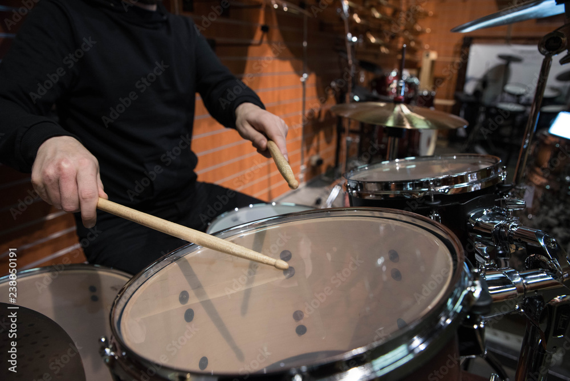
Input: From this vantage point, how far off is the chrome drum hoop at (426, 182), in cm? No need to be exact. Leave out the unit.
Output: 62
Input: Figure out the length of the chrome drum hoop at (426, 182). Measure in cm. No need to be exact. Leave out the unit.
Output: 26
